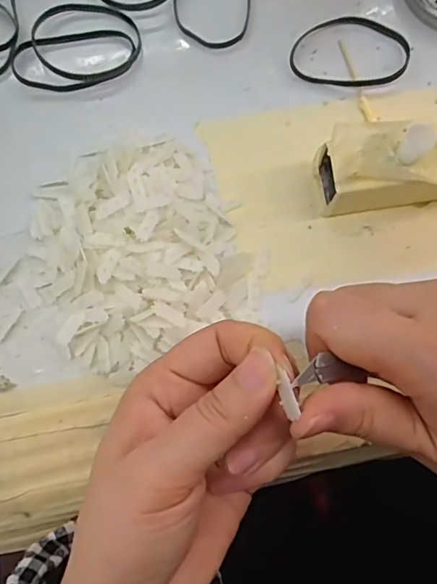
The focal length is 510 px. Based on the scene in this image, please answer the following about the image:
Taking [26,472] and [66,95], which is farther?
[66,95]

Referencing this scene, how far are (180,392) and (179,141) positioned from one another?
16.0 centimetres

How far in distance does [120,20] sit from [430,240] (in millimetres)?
226

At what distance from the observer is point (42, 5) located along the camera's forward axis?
12.48 inches

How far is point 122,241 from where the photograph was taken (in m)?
0.268

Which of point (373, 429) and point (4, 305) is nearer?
point (373, 429)

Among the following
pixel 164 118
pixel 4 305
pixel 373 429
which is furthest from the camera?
pixel 164 118

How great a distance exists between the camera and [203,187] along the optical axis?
288 millimetres

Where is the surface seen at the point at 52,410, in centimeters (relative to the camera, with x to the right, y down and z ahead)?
(-8.5, 6.1, 26.1)

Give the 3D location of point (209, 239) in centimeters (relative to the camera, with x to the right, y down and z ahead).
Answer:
(-0.5, -2.9, 28.0)

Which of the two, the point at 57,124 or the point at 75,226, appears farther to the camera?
the point at 57,124

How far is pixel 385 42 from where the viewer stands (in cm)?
31.7

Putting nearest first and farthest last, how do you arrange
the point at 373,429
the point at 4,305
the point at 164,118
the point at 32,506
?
the point at 373,429, the point at 32,506, the point at 4,305, the point at 164,118

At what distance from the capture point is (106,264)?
0.261 meters

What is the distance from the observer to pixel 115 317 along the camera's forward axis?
0.263 meters

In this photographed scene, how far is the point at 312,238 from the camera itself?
28.8cm

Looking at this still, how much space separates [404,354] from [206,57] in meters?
0.227

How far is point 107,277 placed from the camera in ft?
0.855

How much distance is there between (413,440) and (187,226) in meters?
0.153

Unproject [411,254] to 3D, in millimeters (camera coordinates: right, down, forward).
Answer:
(107, -21, 287)

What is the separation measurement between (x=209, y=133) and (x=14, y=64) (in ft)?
0.408

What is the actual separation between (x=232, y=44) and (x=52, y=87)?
112 mm

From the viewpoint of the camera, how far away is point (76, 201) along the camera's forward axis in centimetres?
28.0
